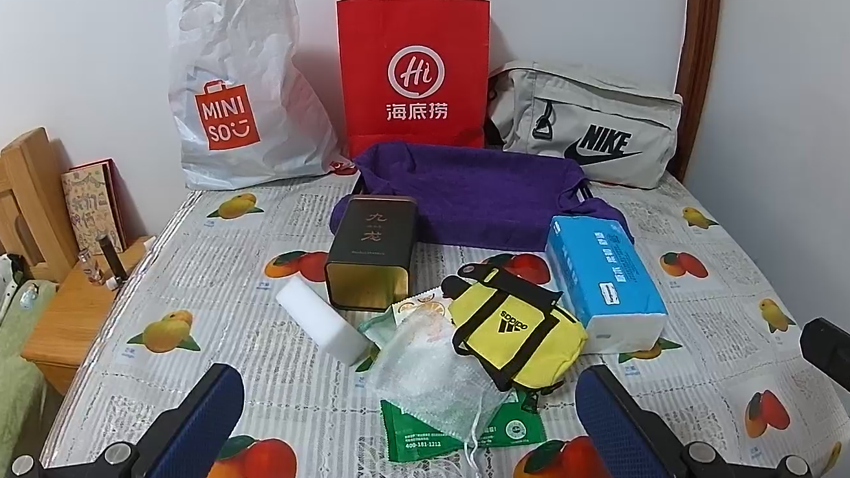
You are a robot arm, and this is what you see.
To drag the blue tissue pack toward the centre of the photo, which way should it be pulled, right or left? left
In 'from the camera, the white sponge block @ column 321, row 319 is on the ___ of the blue tissue pack', which option is incorrect, left or right? right
If a pan meant to centre the white Miniso bag @ column 237, row 90 went the wrong way, which edge of the view would the white Miniso bag @ column 237, row 90 drift toward, right or left? left
